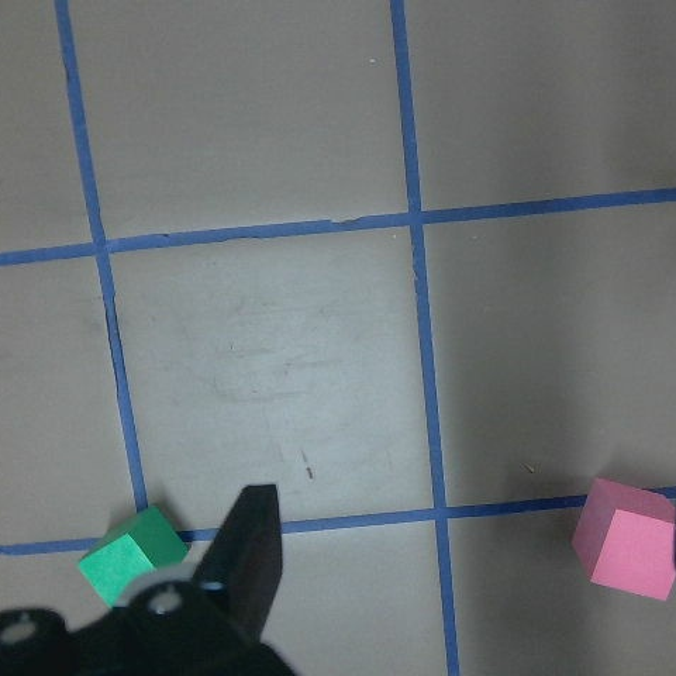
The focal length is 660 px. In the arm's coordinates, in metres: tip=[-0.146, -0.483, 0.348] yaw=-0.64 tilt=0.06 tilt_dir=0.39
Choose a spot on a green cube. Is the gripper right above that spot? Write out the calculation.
Green cube: at (141, 545)
Where the gripper would land: (440, 315)
Error right in the picture ≈ -0.227 m
Error up in the picture ≈ -0.163 m
Picture right, in the arm's axes = (cos(yaw), sin(yaw)) = (cos(-0.64), sin(-0.64)) = (0.802, -0.597)
Picture up, in the arm's axes = (-sin(yaw), cos(yaw)) = (0.597, 0.802)
Move = error right * picture right + error up * picture up = -0.227 * (0.802, -0.597) + (-0.163) * (0.597, 0.802) = (-0.279, 0.005) m
Goal = tip + move = (-0.146, -0.483) + (-0.279, 0.005) = (-0.425, -0.478) m
Length of the move = sqrt((-0.279)^2 + 0.005^2) = 0.279 m
Lined up (within 0.02 m)? 0.279 >= 0.02, so no
